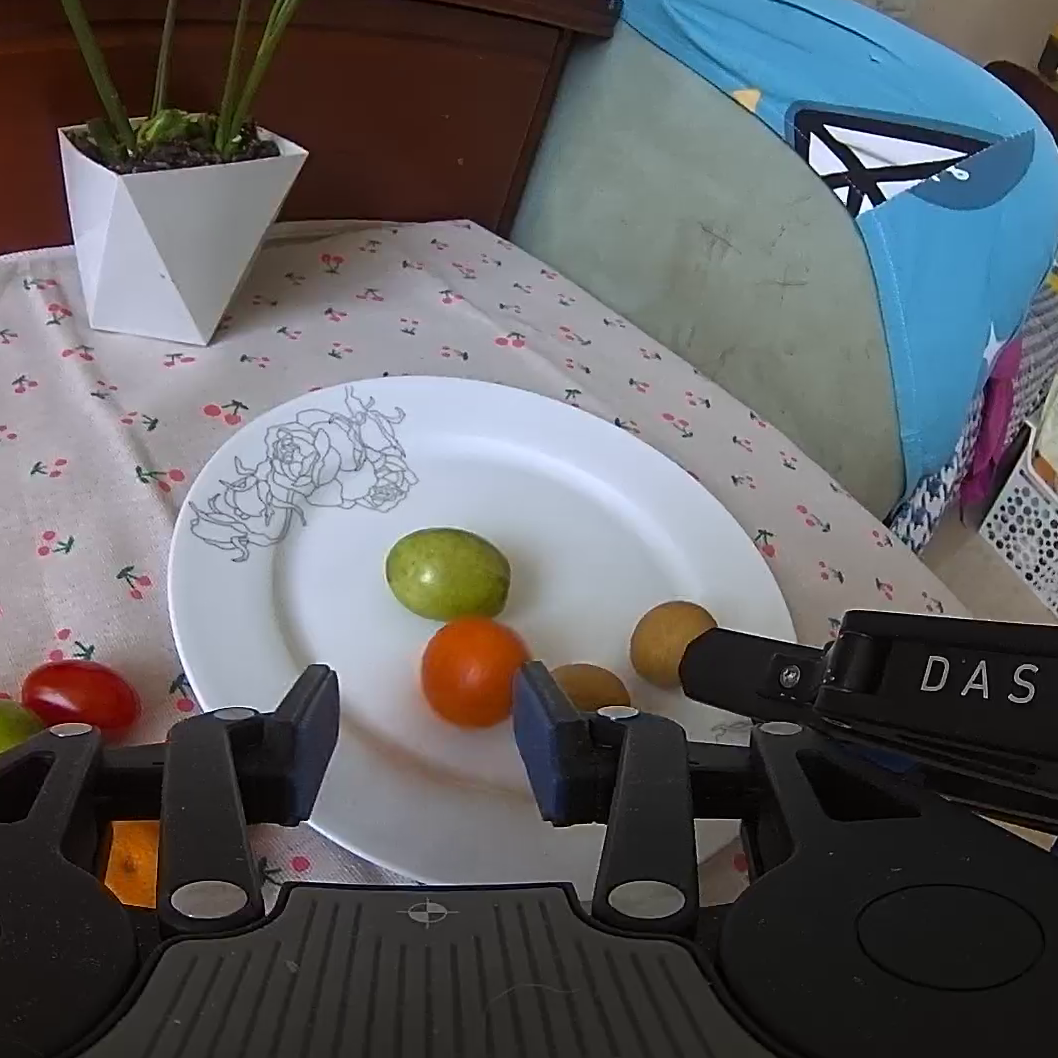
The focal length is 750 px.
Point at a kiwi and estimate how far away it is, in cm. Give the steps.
Location: (664, 634)
Edges: (643, 677), (691, 603)
Span in the image = √((691 - 643)² + (677 - 603)²) = 88 px
Actual span ≈ 2.6 cm
Distance from the camera = focal length × actual span / span in the image = 750 × 2.6 / 88 = 22.2 cm
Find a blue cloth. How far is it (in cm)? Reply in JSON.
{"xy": [958, 251], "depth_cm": 28.7}
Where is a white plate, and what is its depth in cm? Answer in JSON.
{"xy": [291, 521], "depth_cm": 23.4}
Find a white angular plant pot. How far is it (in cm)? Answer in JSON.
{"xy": [164, 246], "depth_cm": 26.3}
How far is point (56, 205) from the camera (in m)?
0.309
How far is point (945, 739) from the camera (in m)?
0.086
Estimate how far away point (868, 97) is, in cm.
29.6
